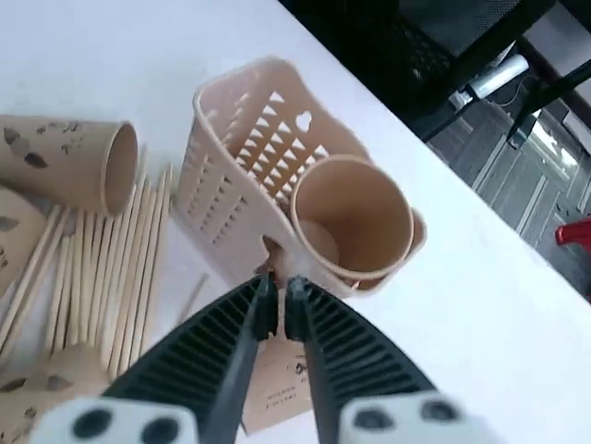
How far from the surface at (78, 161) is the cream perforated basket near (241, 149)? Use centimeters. 12.7
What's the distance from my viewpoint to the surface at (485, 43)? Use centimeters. 58.3
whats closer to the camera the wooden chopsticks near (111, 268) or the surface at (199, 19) wooden chopsticks near (111, 268)
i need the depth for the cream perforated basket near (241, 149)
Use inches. 14.1
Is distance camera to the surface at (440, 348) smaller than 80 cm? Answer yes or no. Yes.
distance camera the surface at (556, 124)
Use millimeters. 1865
